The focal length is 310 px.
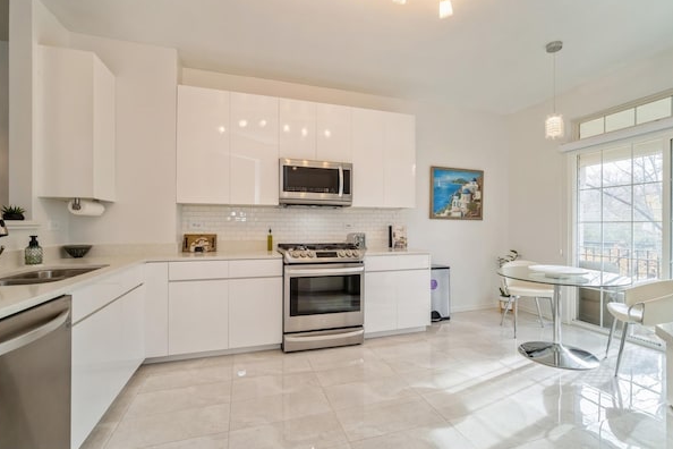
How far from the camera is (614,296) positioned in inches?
129

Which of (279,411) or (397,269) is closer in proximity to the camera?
(279,411)

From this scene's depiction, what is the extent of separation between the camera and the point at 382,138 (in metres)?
3.57

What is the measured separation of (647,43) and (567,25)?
3.10 feet

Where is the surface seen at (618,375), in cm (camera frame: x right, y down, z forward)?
(219, 118, 233)

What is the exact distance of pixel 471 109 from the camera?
4.35 metres

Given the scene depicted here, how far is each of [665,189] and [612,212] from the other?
1.76ft

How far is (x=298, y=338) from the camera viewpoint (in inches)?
113

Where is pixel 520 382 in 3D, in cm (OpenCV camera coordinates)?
(139, 120, 229)

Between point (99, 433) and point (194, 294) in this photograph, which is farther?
point (194, 294)

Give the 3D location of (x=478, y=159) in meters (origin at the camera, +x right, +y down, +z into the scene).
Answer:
(2.05, -0.94, 4.42)

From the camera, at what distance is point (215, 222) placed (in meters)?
3.31

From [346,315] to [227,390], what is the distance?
1.24m

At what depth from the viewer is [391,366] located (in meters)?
2.60

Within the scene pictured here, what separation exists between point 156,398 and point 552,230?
447 cm

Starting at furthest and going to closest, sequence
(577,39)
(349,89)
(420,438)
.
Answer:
(349,89)
(577,39)
(420,438)

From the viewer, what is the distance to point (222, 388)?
227cm

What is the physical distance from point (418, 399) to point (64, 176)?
3047 mm

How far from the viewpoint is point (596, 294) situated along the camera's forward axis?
3.48m

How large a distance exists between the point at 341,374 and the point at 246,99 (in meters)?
2.67

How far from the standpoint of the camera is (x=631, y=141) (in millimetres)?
3042

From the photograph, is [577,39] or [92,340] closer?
[92,340]

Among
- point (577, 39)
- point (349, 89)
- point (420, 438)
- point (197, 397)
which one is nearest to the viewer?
point (420, 438)
